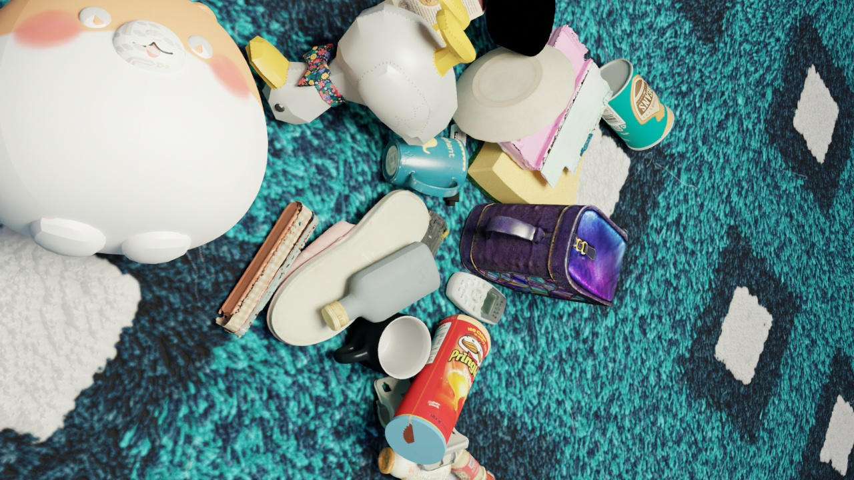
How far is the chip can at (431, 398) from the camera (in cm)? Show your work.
Opposite edges: (474, 318), (403, 457)
Physical size across the view ≈ 21.7 cm
Size in the image = sqrt((474 - 403)^2 + (457 - 318)^2) = 156 px
Focal length ≈ 610 px
Distance = focal length * physical size / size in the image = 610 * 21.7 / 156 = 84.9 cm
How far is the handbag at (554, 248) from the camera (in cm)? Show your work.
Opposite edges: (462, 231), (622, 260)
Physical size across the view ≈ 25.0 cm
Size in the image = sqrt((622 - 462)^2 + (260 - 231)^2) = 163 px
Distance = focal length * physical size / size in the image = 610 * 25.0 / 163 = 93.6 cm
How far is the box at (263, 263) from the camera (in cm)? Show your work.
Opposite edges: (307, 207), (226, 331)
Physical size across the view ≈ 18.6 cm
Size in the image = sqrt((307 - 226)^2 + (331 - 207)^2) = 148 px
Distance = focal length * physical size / size in the image = 610 * 18.6 / 148 = 76.7 cm
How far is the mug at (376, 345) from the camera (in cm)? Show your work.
Opposite edges: (334, 352), (430, 352)
Physical size across the view ≈ 13.1 cm
Size in the image = 430 - 334 = 96 px
Distance = focal length * physical size / size in the image = 610 * 13.1 / 96 = 83.2 cm
